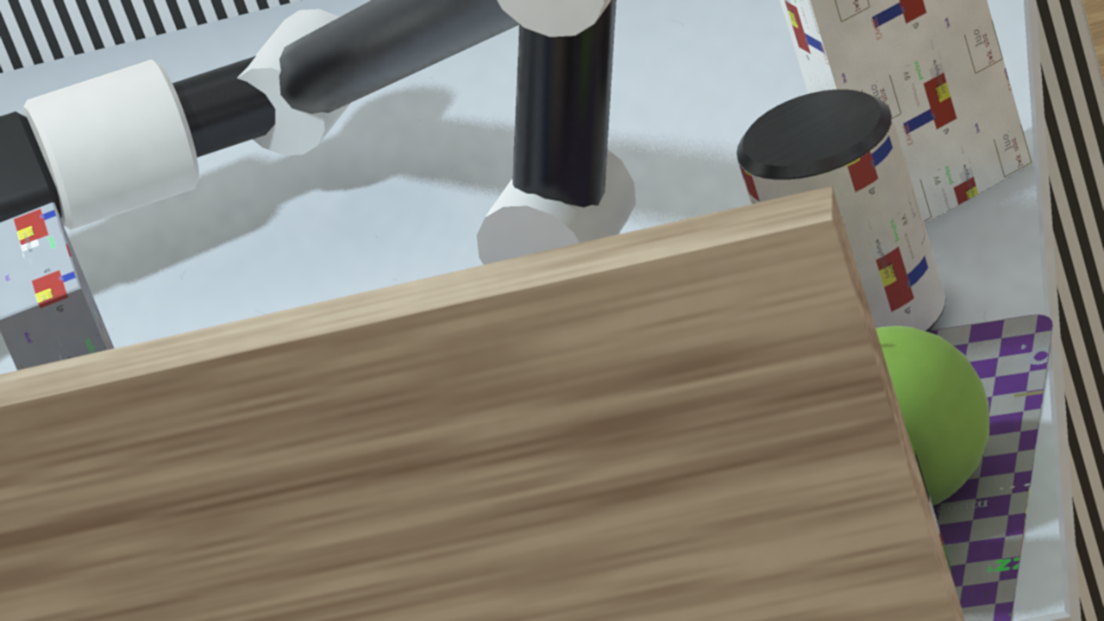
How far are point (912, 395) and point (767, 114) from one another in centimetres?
21.0

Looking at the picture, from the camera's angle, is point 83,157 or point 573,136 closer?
point 573,136

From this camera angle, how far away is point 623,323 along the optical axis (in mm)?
1261

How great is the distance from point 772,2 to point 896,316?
15.64 inches

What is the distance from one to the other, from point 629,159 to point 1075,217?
0.431 m

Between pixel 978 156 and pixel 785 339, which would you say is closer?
pixel 785 339

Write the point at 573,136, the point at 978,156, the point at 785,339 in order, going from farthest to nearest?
the point at 978,156, the point at 573,136, the point at 785,339

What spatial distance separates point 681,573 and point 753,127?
2.178ft

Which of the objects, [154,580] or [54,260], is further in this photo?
[54,260]

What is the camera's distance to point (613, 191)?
192.8 centimetres

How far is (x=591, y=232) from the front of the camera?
1906 millimetres

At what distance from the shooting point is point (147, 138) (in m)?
2.186

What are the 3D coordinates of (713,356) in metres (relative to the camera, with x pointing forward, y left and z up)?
(1.266, -0.049, -0.014)

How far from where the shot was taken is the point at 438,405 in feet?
4.204

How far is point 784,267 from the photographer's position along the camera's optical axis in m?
1.248

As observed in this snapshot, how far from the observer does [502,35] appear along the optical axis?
2365 millimetres

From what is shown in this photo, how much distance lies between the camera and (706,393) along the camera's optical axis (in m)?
1.273

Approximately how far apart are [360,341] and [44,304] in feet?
2.142

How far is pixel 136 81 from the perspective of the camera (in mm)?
2197

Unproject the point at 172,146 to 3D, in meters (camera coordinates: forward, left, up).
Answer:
(2.191, 0.198, 0.086)

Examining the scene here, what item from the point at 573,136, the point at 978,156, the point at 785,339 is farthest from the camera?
the point at 978,156

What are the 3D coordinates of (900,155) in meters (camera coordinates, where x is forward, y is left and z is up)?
(1.931, -0.161, 0.071)

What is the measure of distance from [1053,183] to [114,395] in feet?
4.293
